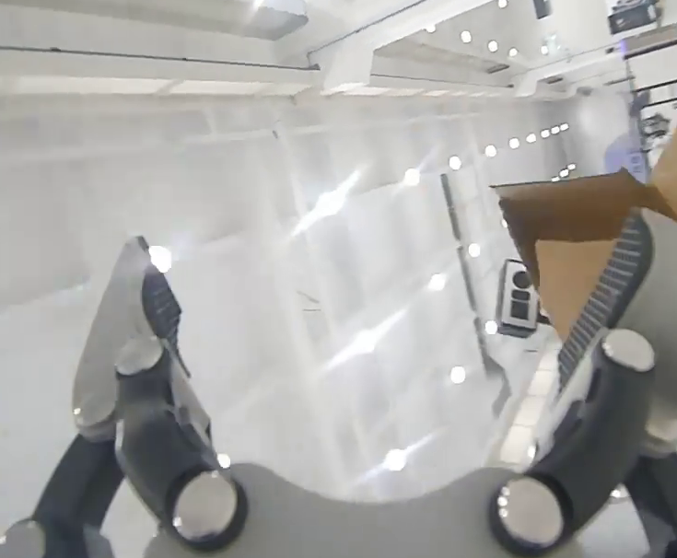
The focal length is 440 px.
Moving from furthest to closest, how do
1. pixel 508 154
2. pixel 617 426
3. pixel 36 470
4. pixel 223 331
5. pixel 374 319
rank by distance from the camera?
pixel 508 154, pixel 374 319, pixel 223 331, pixel 36 470, pixel 617 426

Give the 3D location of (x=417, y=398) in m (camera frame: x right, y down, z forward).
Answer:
(1.026, 1.454, 5.686)

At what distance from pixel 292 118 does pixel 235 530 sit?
5.659m

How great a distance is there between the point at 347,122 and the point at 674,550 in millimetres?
6201

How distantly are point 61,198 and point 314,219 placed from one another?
2.608 meters

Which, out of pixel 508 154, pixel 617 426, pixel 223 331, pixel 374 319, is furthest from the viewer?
pixel 508 154

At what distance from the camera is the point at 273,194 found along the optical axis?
4990 millimetres

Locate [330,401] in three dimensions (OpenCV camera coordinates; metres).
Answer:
(-0.048, 1.281, 4.943)

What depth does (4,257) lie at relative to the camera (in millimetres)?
3429

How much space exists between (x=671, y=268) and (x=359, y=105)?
648.0cm

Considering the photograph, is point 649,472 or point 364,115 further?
point 364,115

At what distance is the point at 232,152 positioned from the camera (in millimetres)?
4781

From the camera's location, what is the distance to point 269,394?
4561mm

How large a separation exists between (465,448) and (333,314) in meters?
2.599

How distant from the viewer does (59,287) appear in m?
3.631

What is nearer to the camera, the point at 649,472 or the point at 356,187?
the point at 649,472

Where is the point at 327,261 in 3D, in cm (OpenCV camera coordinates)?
(-8.2, -21.5, 524.8)

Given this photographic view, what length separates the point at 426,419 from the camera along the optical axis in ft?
18.733

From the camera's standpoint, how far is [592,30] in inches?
239.47

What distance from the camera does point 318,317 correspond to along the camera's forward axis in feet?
16.571

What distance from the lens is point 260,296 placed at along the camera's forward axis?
15.385 ft

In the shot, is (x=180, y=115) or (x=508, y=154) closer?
(x=180, y=115)

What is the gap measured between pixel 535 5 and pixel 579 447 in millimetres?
8702
